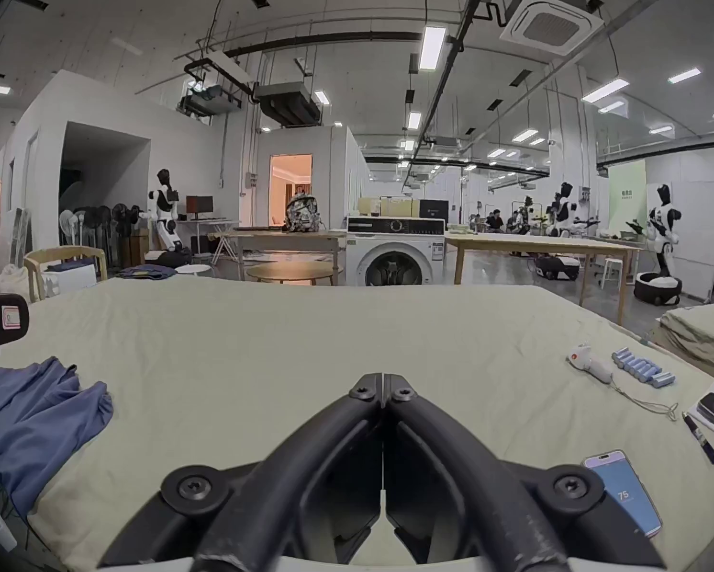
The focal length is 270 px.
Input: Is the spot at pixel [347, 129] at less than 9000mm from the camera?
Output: Yep
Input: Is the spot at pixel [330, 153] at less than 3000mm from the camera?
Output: Nope
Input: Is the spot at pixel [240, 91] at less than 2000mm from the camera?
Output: Nope
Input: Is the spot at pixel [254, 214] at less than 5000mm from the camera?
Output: Nope
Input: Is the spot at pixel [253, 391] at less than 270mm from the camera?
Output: Nope
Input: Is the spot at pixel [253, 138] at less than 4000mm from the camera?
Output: Nope
